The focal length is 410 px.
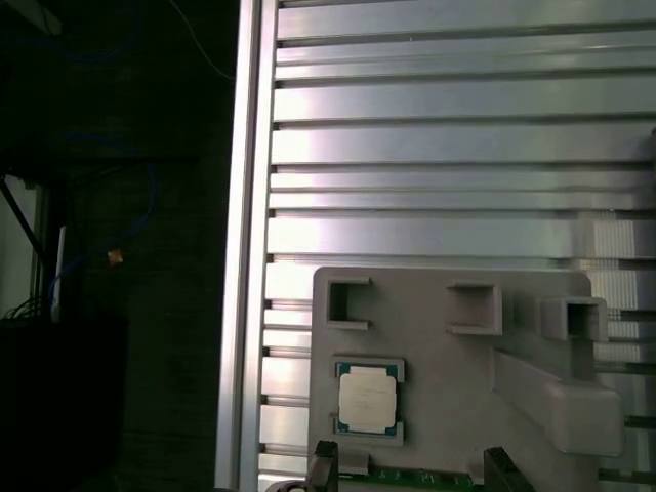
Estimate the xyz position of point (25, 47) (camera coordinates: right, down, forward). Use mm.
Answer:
(-1063, -718, 1410)

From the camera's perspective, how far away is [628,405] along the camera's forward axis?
32.1cm

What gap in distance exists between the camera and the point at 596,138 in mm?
334

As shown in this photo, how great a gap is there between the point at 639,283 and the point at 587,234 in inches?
2.16

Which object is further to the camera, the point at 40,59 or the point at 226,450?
the point at 40,59

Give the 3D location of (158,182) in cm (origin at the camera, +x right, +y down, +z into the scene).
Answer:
(-56.0, -22.8, 133.6)

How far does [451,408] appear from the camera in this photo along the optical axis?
1.076ft

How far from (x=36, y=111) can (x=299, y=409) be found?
5.156 feet

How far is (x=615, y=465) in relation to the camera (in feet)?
1.041

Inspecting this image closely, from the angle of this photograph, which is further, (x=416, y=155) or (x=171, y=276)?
(x=171, y=276)

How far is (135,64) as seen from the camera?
137.4 cm

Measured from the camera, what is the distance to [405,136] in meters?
0.342

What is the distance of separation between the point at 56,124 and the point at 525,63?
1542mm

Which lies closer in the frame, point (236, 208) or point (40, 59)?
point (236, 208)

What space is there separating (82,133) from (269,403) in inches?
55.55

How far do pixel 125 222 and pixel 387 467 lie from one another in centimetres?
127.1

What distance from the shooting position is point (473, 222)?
33.9cm

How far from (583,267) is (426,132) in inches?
6.69

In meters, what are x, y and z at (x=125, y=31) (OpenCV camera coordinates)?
(-0.698, -0.762, 1.384)

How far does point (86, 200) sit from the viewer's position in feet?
4.425

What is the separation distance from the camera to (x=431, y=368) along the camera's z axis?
33.0 centimetres
